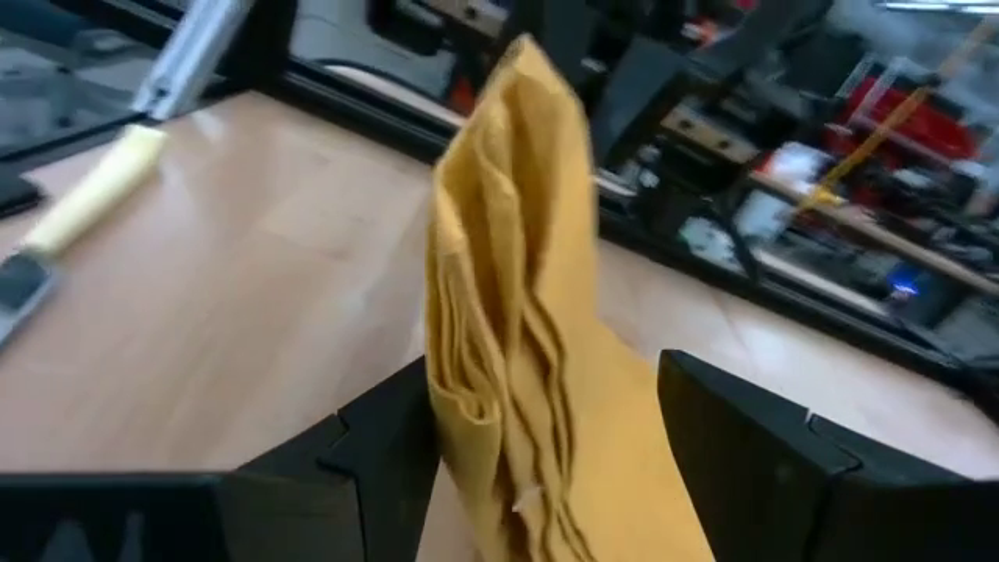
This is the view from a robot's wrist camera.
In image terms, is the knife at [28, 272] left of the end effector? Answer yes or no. Yes.
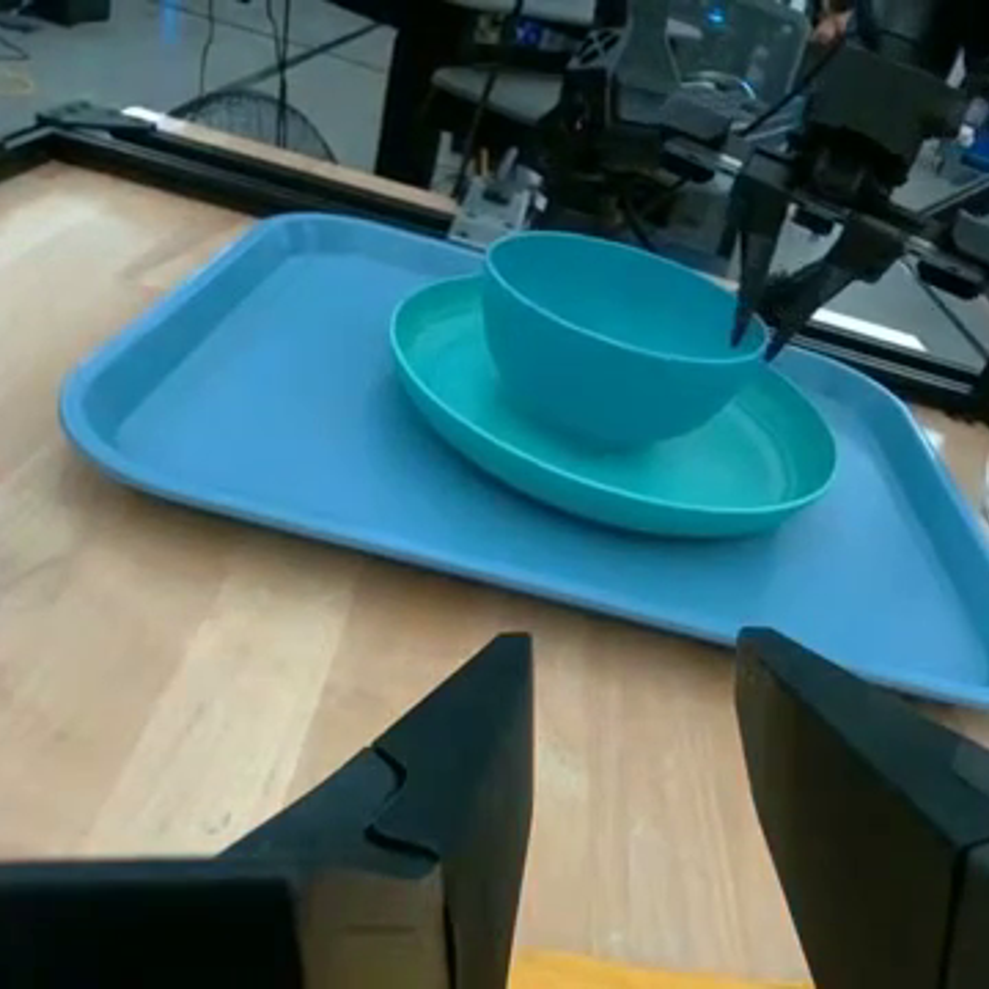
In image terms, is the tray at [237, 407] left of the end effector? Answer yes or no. Yes.
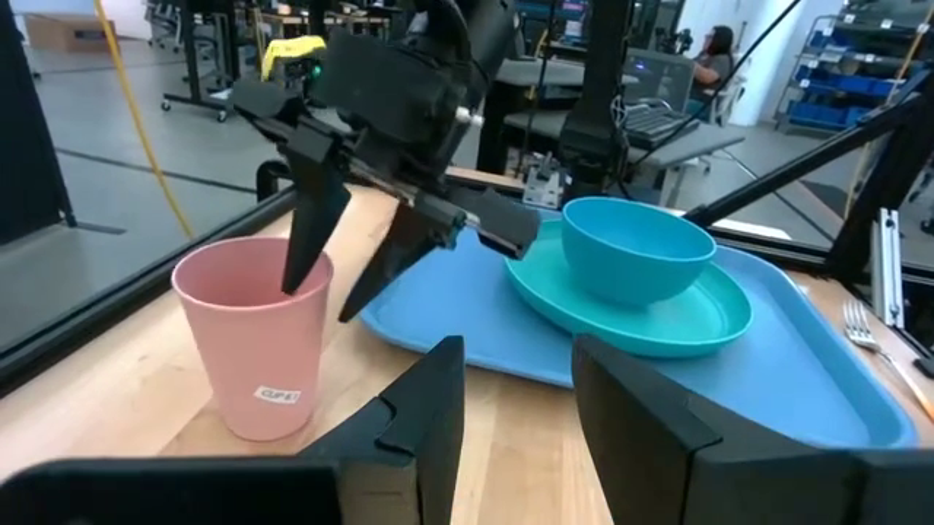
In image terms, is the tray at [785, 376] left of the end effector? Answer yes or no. No.
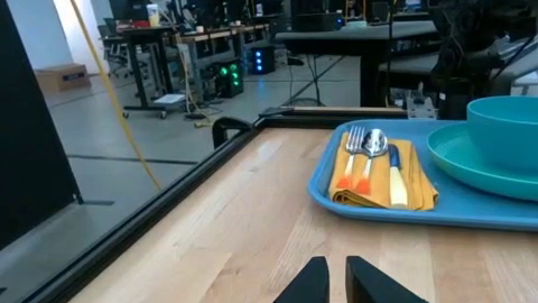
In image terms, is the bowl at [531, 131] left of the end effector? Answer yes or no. No.
